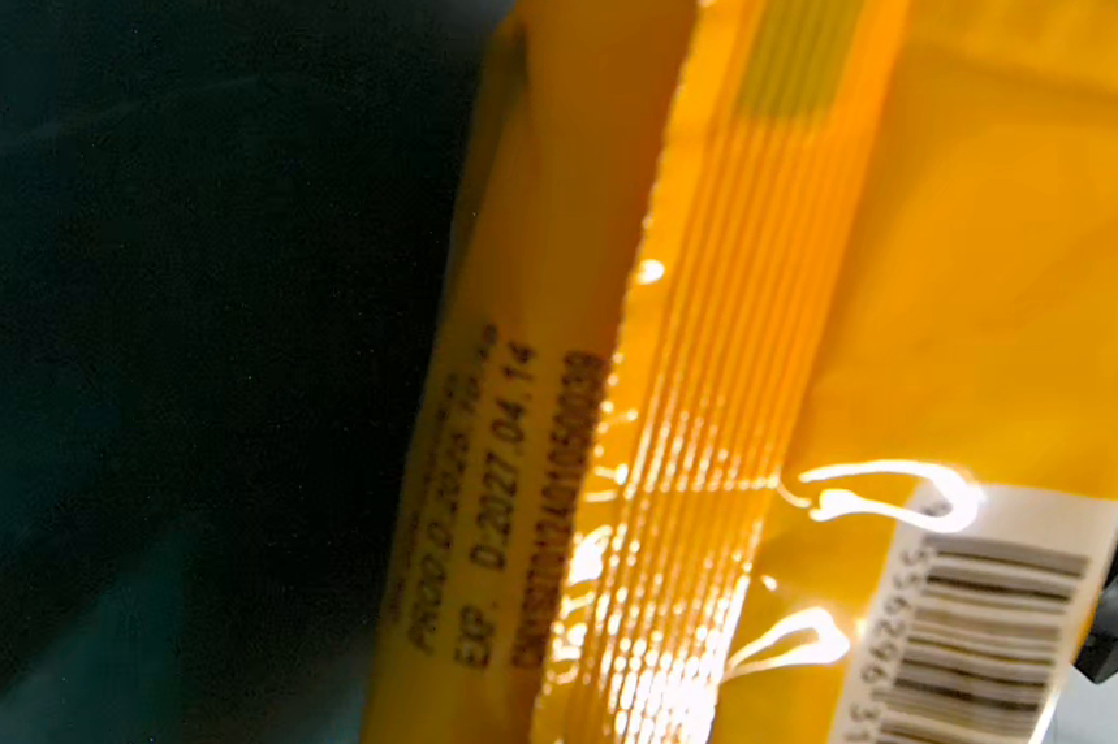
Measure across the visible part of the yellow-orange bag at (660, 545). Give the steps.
Physical size ≈ 6.7 cm
Edges: (409, 473), (1066, 661)
Apparent size = √((1066 - 409)² + (661 - 473)²) = 683 px
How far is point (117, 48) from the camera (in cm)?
7.5
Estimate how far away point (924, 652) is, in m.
0.086
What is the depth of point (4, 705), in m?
0.083
